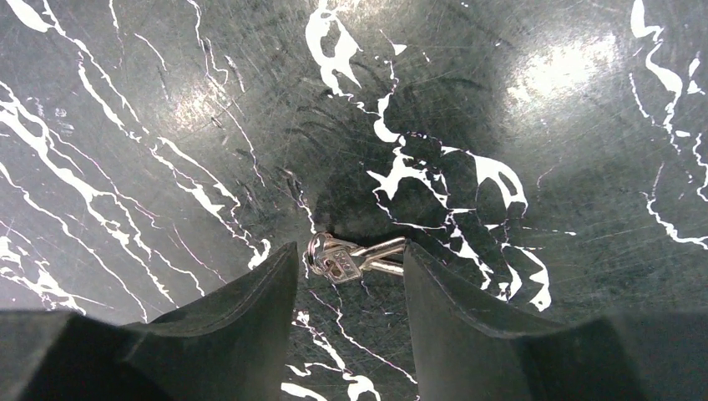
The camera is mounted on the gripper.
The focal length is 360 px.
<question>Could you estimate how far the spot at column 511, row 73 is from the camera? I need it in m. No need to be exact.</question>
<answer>Roughly 0.11 m</answer>
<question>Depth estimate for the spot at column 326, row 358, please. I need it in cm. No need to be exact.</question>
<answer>Roughly 21 cm</answer>
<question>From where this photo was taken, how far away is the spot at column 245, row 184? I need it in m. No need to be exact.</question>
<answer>Roughly 0.16 m</answer>
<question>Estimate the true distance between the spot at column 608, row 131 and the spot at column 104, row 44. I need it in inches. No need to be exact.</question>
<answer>Roughly 7 in</answer>
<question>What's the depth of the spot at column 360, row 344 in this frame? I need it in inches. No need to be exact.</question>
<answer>Roughly 8 in</answer>
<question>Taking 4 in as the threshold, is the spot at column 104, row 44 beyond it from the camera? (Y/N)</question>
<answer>Y</answer>
